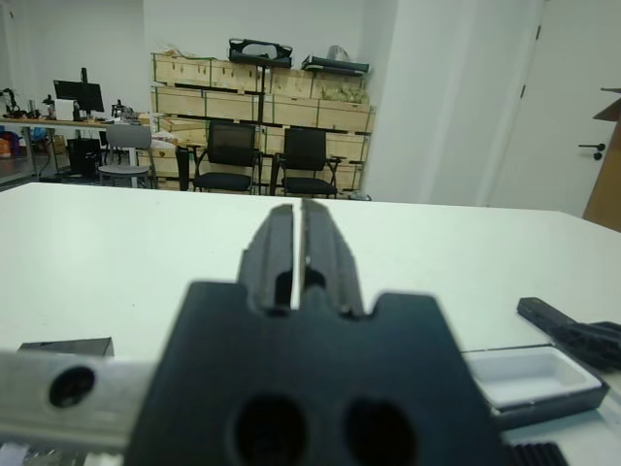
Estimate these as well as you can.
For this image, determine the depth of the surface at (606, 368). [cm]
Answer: approx. 25.1 cm
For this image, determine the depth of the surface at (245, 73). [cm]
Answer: approx. 211.8 cm
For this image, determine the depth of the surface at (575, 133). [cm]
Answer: approx. 168.7 cm
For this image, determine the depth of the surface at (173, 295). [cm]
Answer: approx. 30.4 cm
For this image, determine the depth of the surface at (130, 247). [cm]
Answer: approx. 39.1 cm
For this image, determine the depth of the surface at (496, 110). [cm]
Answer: approx. 221.7 cm
